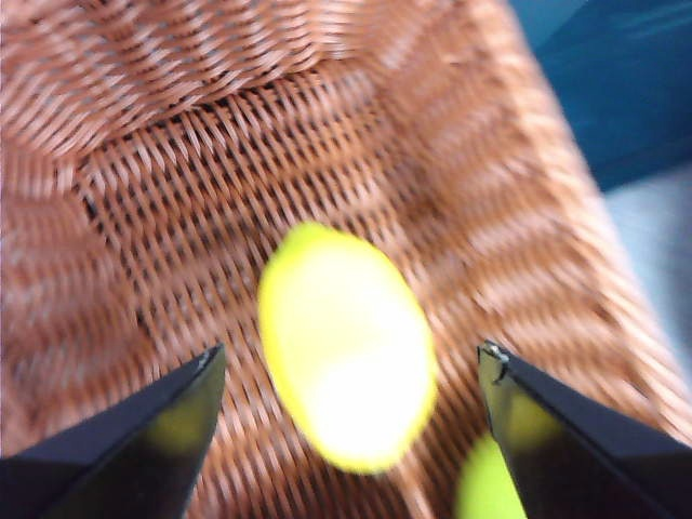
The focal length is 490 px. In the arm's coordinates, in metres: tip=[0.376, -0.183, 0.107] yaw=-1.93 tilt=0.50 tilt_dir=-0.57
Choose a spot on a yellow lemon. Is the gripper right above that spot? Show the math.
Yellow lemon: at (349, 347)
Spot straight below the gripper: (346, 366)
Gap right in the picture ~ 0.001 m
Gap up in the picture ~ 0.006 m
Picture right, in the arm's axes = (cos(yaw), sin(yaw)) = (cos(-1.93), sin(-1.93)) = (-0.352, -0.936)
Picture up, in the arm's axes = (-sin(yaw), cos(yaw)) = (0.936, -0.352)
Move = gap right * picture right + gap up * picture up = 0.001 * (-0.352, -0.936) + 0.006 * (0.936, -0.352) = (0.005, -0.003) m
Target = tip + move = (0.376, -0.183) + (0.005, -0.003) = (0.381, -0.186) m
Distance to move = sqrt(0.005**2 + (-0.003)**2) = 0.006 m
Lined up (within 0.02 m)? 0.006 < 0.02, so yes
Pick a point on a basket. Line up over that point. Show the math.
Basket: at (215, 162)
Spot straight below the gripper: (346, 366)
Gap right in the picture ~ -0.051 m
Gap up in the picture ~ 0.082 m
Picture right, in the arm's axes = (cos(yaw), sin(yaw)) = (cos(-1.93), sin(-1.93)) = (-0.352, -0.936)
Picture up, in the arm's axes = (-sin(yaw), cos(yaw)) = (0.936, -0.352)
Move = gap right * picture right + gap up * picture up = -0.051 * (-0.352, -0.936) + 0.082 * (0.936, -0.352) = (0.095, 0.019) m
Target = tip + move = (0.376, -0.183) + (0.095, 0.019) = (0.471, -0.164) m
Distance to move = sqrt(0.095**2 + 0.019**2) = 0.097 m
Lined up to begin with (within 0.02 m)? 0.097 >= 0.02, so no
